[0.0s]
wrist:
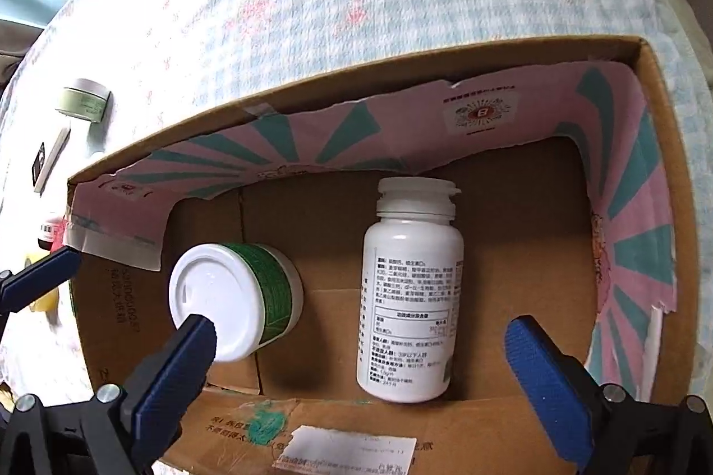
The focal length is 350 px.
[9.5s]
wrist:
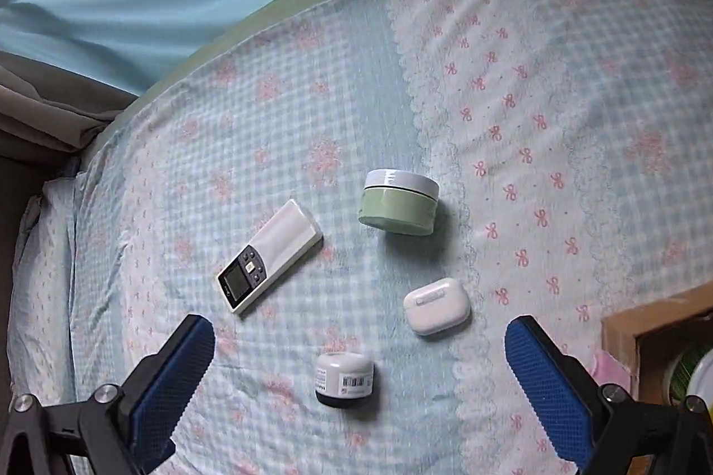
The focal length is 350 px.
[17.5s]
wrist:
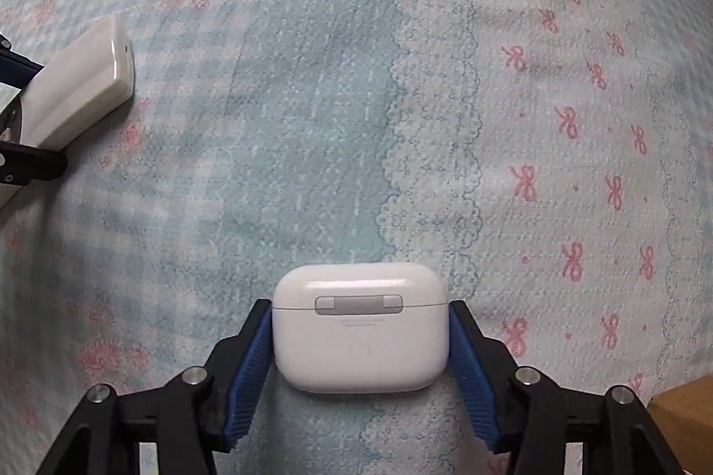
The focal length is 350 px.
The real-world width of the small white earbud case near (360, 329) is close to 5.5 cm.
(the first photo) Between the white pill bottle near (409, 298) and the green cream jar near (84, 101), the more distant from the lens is the green cream jar.
